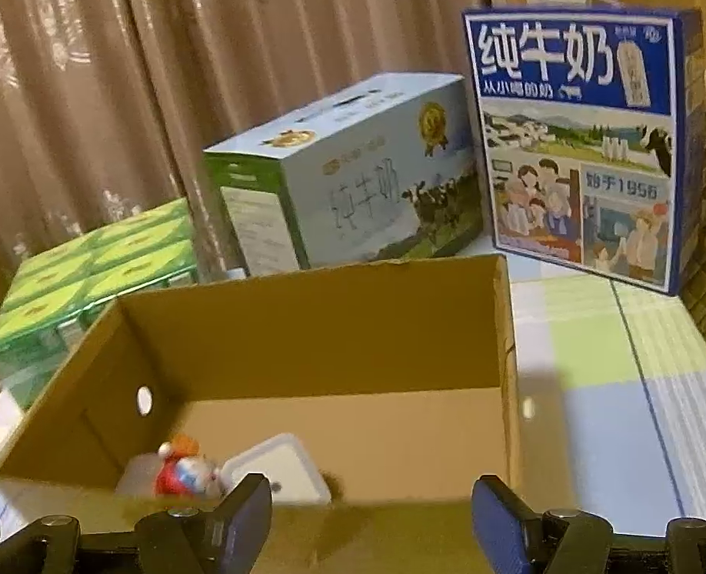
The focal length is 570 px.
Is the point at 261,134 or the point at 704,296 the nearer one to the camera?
the point at 261,134

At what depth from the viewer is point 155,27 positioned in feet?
4.19

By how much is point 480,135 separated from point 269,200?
270mm

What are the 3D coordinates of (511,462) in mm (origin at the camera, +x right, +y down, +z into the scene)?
(72, 79, 248)

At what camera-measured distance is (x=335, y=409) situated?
485mm

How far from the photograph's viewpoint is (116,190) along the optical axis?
5.302 ft

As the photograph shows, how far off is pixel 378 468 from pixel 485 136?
1.195 feet

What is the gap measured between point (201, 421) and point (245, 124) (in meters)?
1.11

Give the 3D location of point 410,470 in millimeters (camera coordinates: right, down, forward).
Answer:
(43, 136, 413)

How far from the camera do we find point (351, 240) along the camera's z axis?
54.2cm

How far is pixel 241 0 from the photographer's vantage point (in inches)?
53.06

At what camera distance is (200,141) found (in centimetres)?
145.7

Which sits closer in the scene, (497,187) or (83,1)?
(497,187)

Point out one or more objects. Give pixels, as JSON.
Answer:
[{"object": "white square container", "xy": [278, 466]}]

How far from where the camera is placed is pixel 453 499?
9.23 inches

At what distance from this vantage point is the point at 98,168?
157.5cm

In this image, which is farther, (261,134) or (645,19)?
(261,134)

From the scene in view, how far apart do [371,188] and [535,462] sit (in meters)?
0.29
